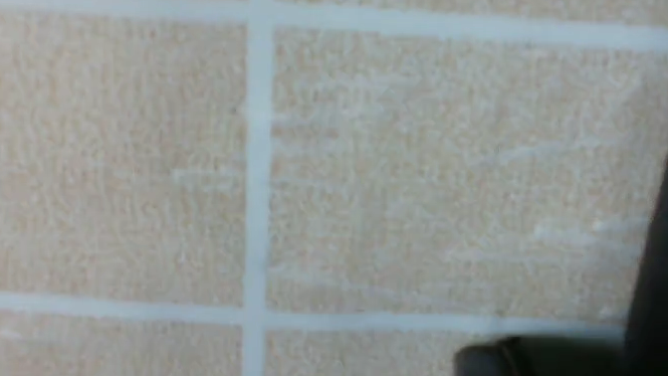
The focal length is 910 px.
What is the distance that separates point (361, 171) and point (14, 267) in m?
0.043

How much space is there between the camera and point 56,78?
97 millimetres

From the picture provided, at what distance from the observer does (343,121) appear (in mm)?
99

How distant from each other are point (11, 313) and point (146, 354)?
0.055 ft

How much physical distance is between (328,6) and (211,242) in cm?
3.2

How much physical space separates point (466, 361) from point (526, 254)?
0.016 metres

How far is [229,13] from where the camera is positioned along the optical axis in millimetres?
93

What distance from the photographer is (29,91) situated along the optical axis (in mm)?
97

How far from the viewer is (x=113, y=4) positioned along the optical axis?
0.092m

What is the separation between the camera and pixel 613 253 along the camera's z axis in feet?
0.352

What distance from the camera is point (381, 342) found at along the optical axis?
0.377 ft

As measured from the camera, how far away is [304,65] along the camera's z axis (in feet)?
0.313

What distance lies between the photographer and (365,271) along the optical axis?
4.30 inches

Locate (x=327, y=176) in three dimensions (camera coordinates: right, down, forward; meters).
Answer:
(-0.001, -0.001, 0.102)

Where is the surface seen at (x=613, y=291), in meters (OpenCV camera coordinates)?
(0.034, 0.013, 0.110)

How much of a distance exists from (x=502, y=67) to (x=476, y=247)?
0.076ft

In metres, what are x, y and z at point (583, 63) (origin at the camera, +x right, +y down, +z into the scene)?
(0.026, -0.013, 0.095)

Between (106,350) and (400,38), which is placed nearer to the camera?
(400,38)
